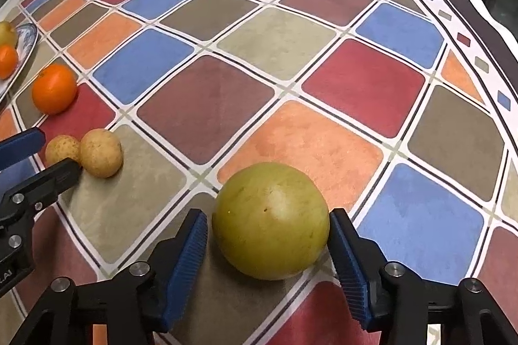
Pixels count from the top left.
If this photo were rotated a quarter turn clockwise, would the big green-yellow fruit near (271, 215) end up above or below the orange near (54, 89)?
below

Project the centers of the big green-yellow fruit near (271, 215) and the orange near (54, 89) onto the image's horizontal axis. Which end of the resulting interval, right or left, comes from the big green-yellow fruit near (271, 215)?
right

With a dark bar growing down from the image's top, would the big green-yellow fruit near (271, 215) stay uncovered longer than the orange near (54, 89)?
yes

